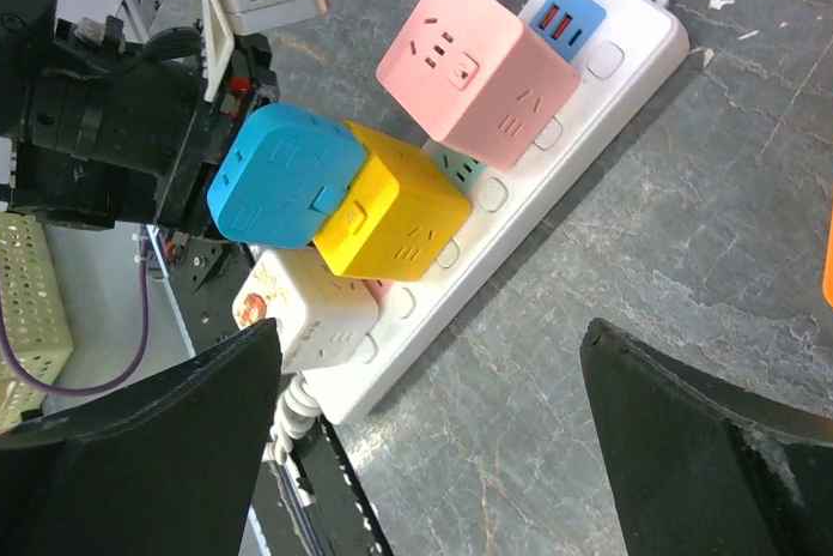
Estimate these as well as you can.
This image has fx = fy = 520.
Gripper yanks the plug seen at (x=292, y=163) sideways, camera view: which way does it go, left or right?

Right

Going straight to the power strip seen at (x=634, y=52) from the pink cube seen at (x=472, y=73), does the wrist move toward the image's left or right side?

Right

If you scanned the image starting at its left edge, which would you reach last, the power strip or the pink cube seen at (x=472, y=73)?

The power strip

